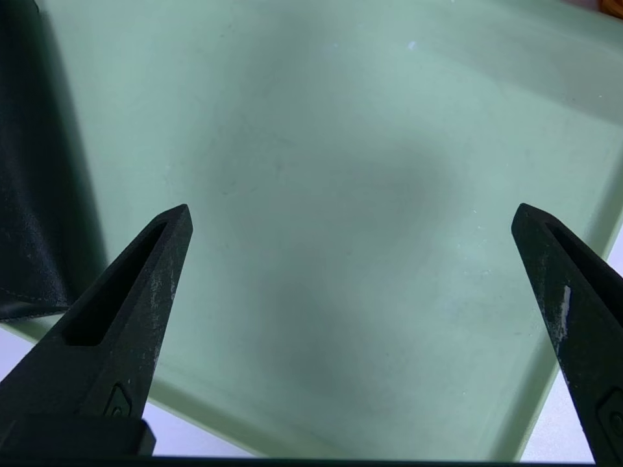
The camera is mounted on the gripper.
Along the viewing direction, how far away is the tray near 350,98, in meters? The tray near 350,98 sits about 0.225 m away.
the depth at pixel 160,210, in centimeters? Estimated at 23.4 cm.
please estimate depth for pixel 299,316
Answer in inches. Approximately 8.8 in.
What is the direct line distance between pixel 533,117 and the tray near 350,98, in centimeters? It comes to 9.5 cm.
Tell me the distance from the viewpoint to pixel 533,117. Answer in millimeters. Approximately 214 mm.
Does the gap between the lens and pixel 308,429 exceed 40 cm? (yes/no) No.
